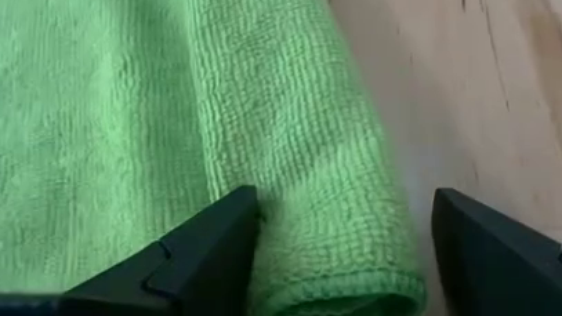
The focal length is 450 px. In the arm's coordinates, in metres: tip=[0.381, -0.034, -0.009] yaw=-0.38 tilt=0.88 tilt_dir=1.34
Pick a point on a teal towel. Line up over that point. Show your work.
Teal towel: at (111, 72)
Spot straight below the gripper: (354, 209)
Error right in the image ≈ -0.076 m
Error up in the image ≈ 0.051 m
Image right, in the arm's axes = (cos(yaw), sin(yaw)) = (cos(-0.38), sin(-0.38)) = (0.929, -0.371)
Image up, in the arm's axes = (-sin(yaw), cos(yaw)) = (0.371, 0.929)
Move = error right · image right + error up · image up = -0.076 · (0.929, -0.371) + 0.051 · (0.371, 0.929) = (-0.052, 0.076) m
Target = tip + move = (0.381, -0.034) + (-0.052, 0.076) = (0.329, 0.042) m
Length of the move = √((-0.052)² + 0.076²) = 0.092 m
Lined up before the move (within 0.02 m)? 0.092 ≥ 0.02, so no
